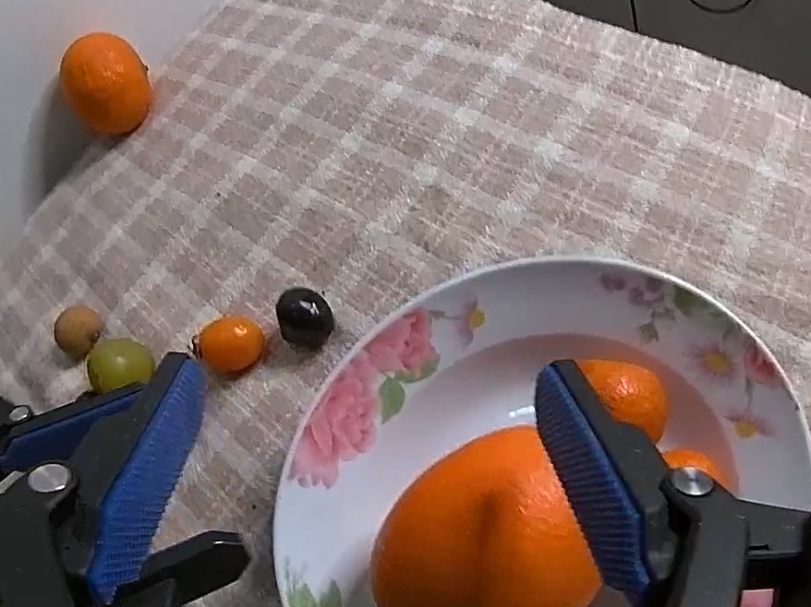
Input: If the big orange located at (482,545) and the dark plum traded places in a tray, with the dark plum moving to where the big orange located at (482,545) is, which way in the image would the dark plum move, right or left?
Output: right
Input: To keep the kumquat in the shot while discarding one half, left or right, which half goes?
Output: right
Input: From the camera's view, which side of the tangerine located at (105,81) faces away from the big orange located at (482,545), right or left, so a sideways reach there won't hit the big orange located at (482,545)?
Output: left
